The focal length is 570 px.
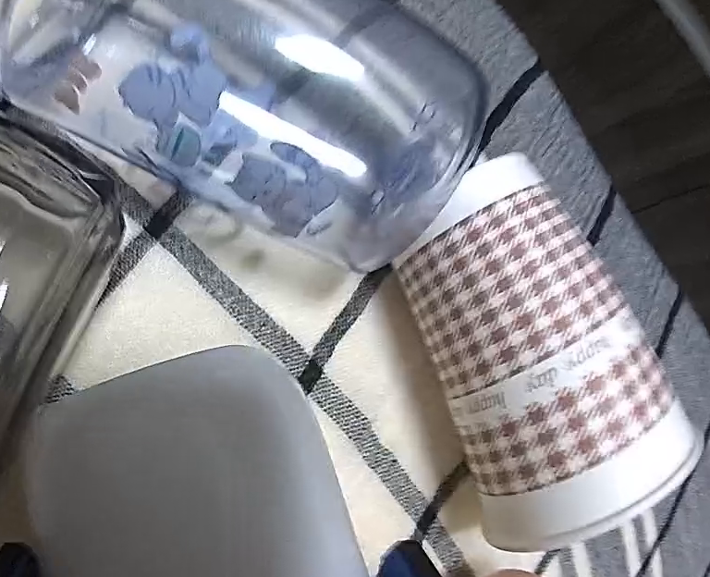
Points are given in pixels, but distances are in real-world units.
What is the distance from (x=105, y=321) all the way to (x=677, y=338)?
248mm

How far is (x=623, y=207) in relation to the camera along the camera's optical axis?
0.250m

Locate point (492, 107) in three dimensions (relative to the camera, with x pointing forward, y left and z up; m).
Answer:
(0.222, -0.059, 0.074)

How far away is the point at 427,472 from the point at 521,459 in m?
0.046

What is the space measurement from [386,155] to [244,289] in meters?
0.062

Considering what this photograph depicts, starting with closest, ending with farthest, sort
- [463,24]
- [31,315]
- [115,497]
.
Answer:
[115,497] → [31,315] → [463,24]

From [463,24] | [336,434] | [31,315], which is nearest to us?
[31,315]

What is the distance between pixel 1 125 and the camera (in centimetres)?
9.4

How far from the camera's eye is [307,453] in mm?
100

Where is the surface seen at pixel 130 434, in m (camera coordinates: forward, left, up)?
(0.090, 0.038, -0.025)

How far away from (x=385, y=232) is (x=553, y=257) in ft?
0.144

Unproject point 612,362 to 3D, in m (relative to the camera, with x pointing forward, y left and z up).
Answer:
(0.131, -0.065, -0.015)

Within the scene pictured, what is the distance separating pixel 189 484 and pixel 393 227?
73mm

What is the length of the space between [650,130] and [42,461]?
2.477ft

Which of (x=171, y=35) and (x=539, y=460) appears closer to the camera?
(x=171, y=35)

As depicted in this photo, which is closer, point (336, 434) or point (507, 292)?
point (507, 292)

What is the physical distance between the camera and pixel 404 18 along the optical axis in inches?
4.99

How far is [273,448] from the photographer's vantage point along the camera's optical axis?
0.095m

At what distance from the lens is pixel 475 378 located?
143 mm

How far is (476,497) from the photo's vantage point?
0.178m

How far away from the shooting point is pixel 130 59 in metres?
0.104

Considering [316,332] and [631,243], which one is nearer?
[316,332]

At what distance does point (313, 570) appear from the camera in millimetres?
90
